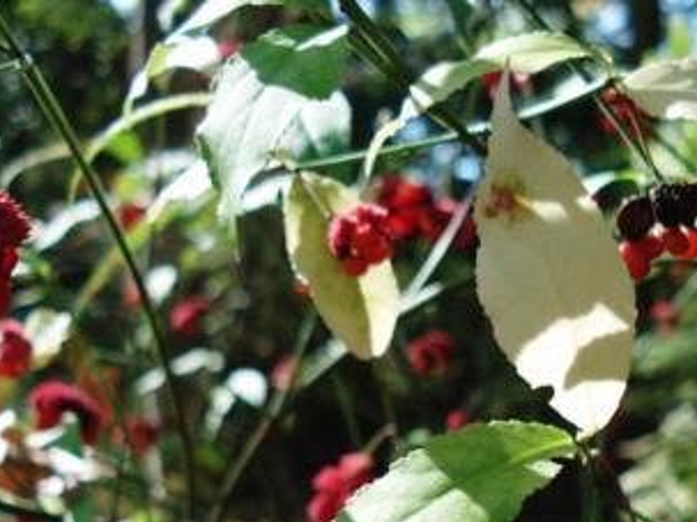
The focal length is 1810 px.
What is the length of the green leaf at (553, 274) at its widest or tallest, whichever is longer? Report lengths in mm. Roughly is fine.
48
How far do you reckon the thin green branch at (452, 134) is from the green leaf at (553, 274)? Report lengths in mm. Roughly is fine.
60
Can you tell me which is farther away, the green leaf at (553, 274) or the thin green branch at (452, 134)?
thin green branch
